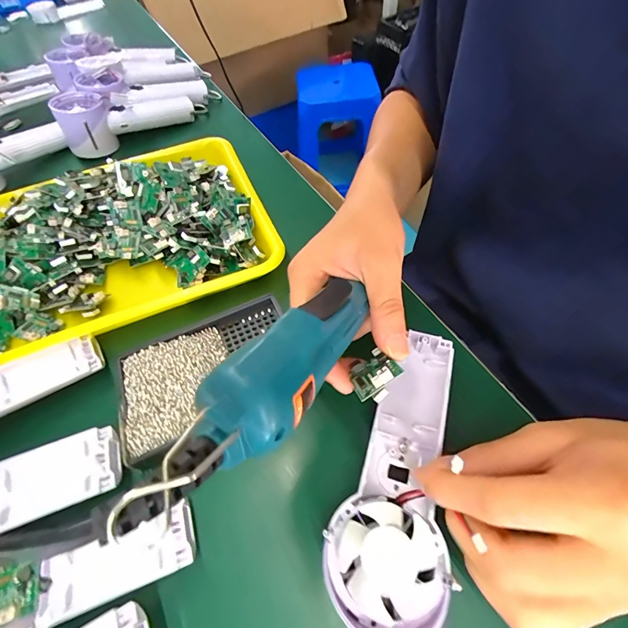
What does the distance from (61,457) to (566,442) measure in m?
0.300

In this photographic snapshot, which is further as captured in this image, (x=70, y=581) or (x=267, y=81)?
(x=267, y=81)

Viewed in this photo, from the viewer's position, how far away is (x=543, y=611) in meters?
0.136

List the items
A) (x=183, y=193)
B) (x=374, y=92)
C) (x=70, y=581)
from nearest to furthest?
(x=70, y=581) → (x=183, y=193) → (x=374, y=92)

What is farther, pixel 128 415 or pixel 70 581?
pixel 128 415

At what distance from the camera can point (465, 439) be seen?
0.242 metres

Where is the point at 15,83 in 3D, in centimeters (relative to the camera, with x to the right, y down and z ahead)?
(-47.9, -36.9, 54.7)

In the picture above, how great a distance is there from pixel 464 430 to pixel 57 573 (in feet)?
0.884

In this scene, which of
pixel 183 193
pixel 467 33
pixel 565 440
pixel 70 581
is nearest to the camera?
pixel 565 440

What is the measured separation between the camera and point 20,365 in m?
0.267

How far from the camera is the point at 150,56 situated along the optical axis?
0.573 m

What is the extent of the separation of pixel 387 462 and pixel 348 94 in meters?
1.194

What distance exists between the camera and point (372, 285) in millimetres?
212

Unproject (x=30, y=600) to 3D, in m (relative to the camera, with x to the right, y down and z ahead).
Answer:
(-0.152, 0.154, 0.183)

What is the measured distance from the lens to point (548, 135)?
23.6 cm

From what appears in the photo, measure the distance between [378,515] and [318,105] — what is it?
3.896 feet

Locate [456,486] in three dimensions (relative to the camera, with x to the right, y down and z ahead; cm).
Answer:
(6.7, 8.0, 15.9)

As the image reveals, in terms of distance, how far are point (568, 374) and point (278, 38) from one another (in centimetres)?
131.1

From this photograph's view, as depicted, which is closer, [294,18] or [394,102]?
[394,102]

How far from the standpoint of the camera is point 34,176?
0.471 metres

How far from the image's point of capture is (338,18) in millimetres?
1208

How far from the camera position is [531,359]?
0.284 m

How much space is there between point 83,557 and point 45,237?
10.47 inches
